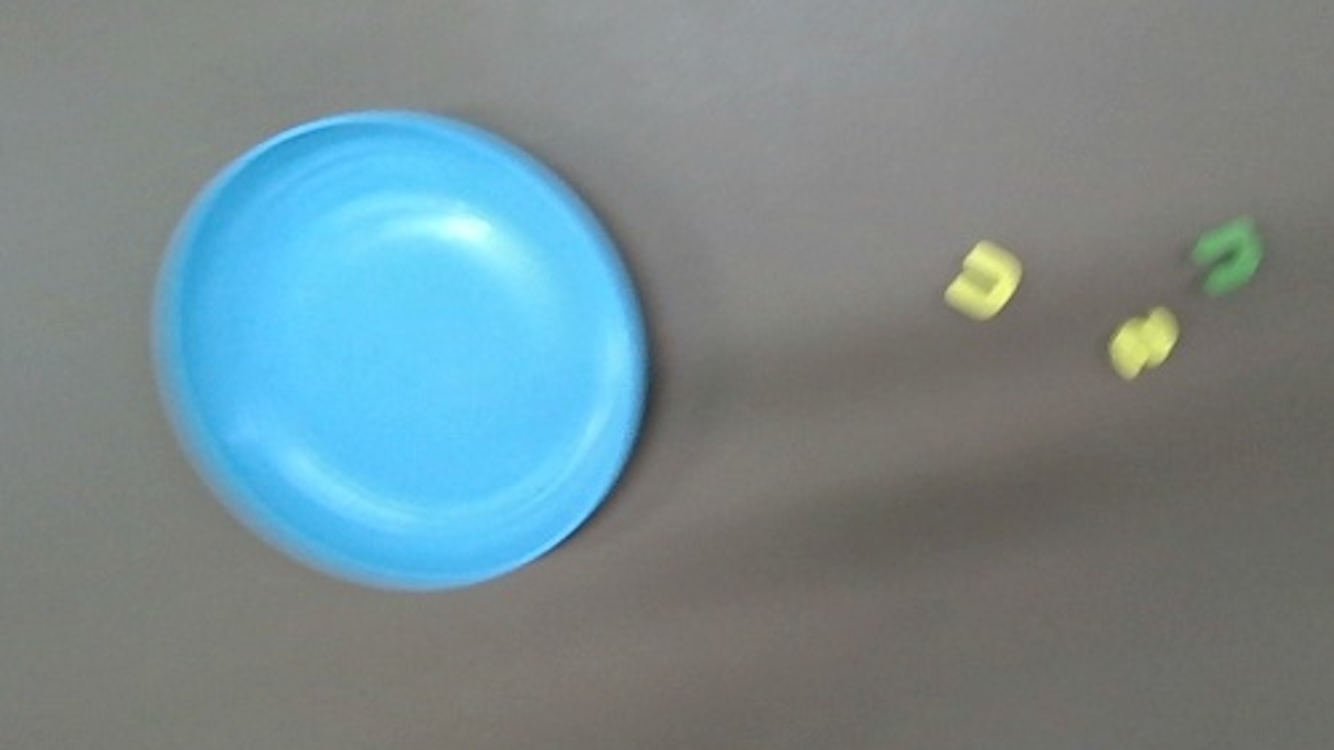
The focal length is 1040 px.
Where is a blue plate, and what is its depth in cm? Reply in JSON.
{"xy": [398, 326], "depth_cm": 43.6}
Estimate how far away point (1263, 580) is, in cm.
46.7
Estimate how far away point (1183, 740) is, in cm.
48.7
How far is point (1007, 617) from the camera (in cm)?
47.2
